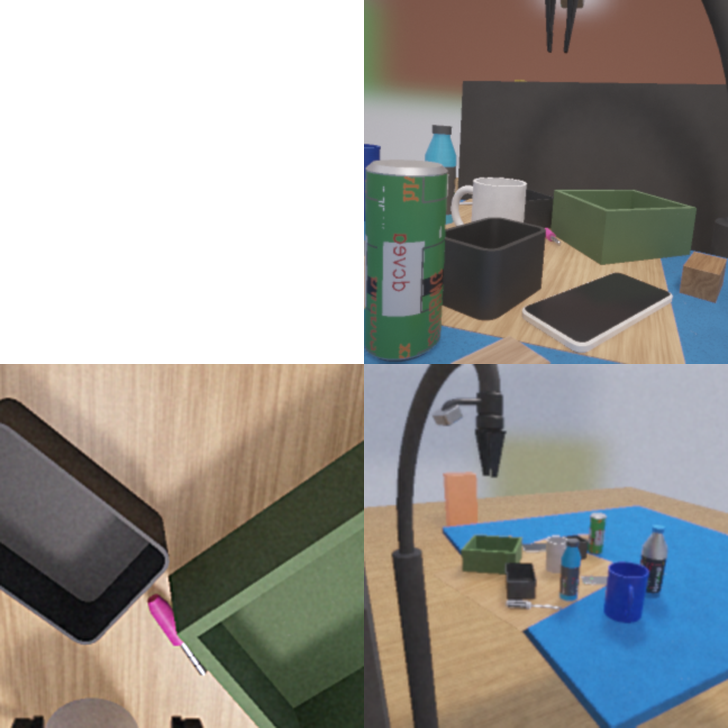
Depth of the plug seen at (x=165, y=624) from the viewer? Around 462 mm
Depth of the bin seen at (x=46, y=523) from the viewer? Around 439 mm
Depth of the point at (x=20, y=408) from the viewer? Around 403 mm
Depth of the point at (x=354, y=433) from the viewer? Around 436 mm
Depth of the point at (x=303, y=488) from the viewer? Around 438 mm
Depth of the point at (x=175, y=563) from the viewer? Around 460 mm
